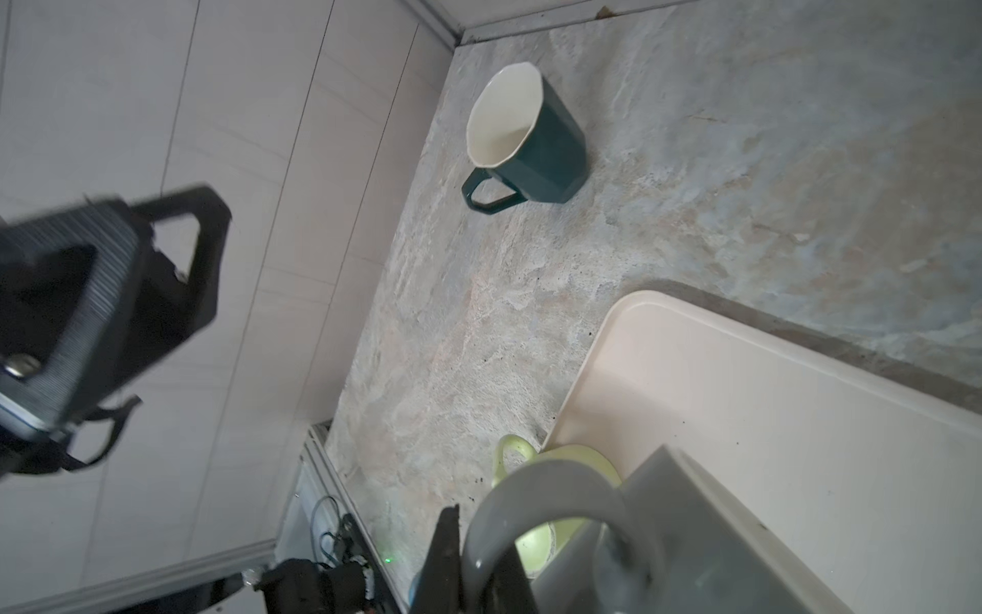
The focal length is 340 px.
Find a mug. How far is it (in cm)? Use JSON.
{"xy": [527, 144], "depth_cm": 27.8}
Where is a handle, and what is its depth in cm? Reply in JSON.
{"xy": [478, 175], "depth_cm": 32.7}
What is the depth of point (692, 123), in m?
0.296
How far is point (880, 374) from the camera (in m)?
0.207
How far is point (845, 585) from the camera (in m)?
0.204
